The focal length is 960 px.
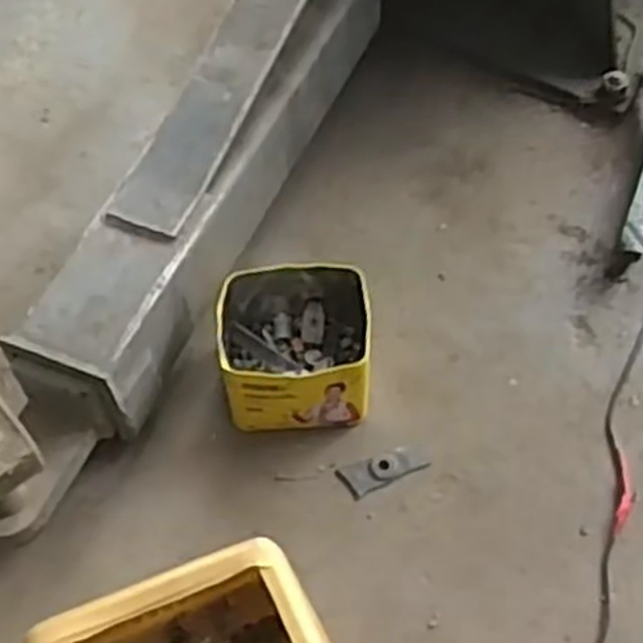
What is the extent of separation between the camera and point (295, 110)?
0.994 metres

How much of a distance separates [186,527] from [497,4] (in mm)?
729

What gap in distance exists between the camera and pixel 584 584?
2.613 feet

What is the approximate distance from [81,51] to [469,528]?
765 millimetres

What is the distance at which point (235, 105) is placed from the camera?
0.920 meters

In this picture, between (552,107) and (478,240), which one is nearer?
(478,240)

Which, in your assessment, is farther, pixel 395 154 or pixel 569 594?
pixel 395 154

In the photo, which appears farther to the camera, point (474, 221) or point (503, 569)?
point (474, 221)

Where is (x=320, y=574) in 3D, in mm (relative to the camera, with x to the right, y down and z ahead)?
(-1, 215, 801)

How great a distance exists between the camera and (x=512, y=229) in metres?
1.025

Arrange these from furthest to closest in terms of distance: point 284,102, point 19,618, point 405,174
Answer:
1. point 405,174
2. point 284,102
3. point 19,618

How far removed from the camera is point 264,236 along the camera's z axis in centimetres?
101.8

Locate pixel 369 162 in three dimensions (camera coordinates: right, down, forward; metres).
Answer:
(0.053, -0.175, 1.086)

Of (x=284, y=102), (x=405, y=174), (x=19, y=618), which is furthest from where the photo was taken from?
(x=405, y=174)

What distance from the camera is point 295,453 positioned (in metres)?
0.878

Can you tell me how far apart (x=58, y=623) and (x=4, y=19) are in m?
0.856

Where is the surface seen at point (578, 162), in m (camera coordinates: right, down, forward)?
(0.290, -0.178, 1.101)

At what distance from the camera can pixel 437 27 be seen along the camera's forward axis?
1204 millimetres

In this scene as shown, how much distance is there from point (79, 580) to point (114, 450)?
12.9 centimetres

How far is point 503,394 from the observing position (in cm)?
90.5

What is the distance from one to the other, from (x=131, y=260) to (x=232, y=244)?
136 millimetres

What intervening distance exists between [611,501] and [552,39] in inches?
22.68

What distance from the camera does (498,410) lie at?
2.930 ft
